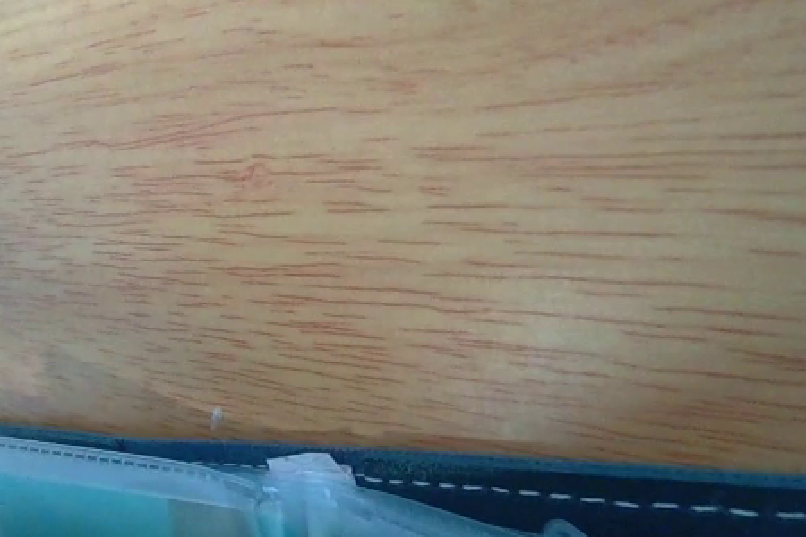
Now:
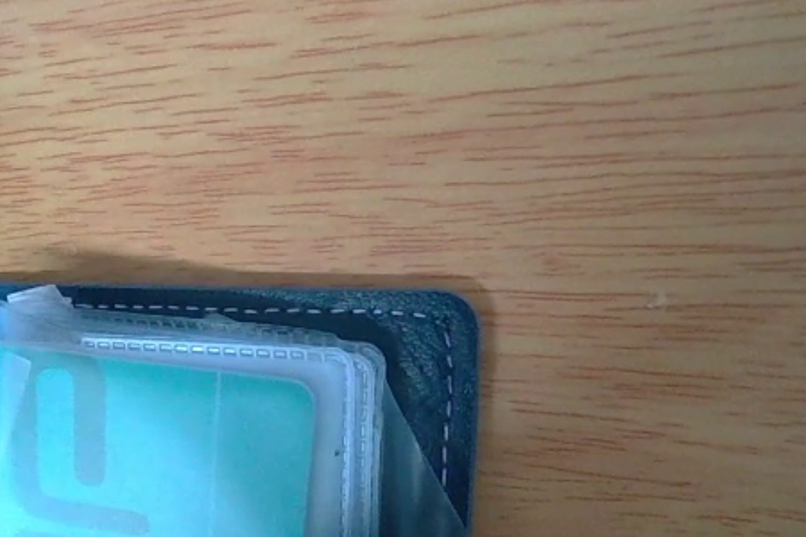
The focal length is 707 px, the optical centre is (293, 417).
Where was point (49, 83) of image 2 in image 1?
[433, 231]
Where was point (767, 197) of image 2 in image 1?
out of view
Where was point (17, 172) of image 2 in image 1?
[365, 341]
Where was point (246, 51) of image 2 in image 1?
out of view
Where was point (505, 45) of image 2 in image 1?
out of view
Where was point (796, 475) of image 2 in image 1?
out of view
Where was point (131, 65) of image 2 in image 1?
[589, 225]
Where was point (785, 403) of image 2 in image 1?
out of view
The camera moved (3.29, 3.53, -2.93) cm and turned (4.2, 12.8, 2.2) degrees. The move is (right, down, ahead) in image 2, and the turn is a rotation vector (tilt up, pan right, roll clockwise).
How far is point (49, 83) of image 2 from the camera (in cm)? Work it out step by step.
Same point in image 1: (433, 231)
Lens distortion: small
Without the rotation = (433, 231) rotated by (-4.2, -12.8, -2.2) degrees = (266, 286)
Disparity in x = 266 - 49 = 217 px
Pixels from centre = 266 - 293 = -27 px
Depth = (focal length * move right - pixels from centre * move ahead) / disparity = (707 * 3.29 - (-27) * (-2.93)) / 217 = (2326.03 - 79.11) / 217 = 2246.92 / 217 = 10.4 cm
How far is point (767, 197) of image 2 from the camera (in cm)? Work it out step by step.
Same point in image 1: out of view, so can't triangulate
Depth ≈ 6.9 cm
